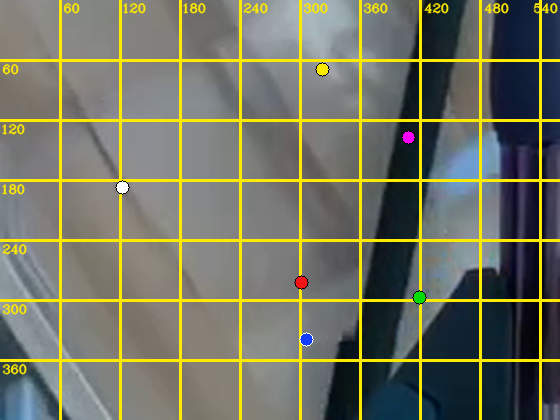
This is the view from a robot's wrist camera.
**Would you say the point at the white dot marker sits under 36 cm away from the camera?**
yes

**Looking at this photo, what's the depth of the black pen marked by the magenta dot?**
20.1 cm

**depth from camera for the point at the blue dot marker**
22.5 cm

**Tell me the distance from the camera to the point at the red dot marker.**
22.2 cm

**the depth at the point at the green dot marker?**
21.4 cm

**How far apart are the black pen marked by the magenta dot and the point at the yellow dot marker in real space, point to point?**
2.8 cm

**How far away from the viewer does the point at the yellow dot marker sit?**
21.0 cm

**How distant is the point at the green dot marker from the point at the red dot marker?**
3.0 cm

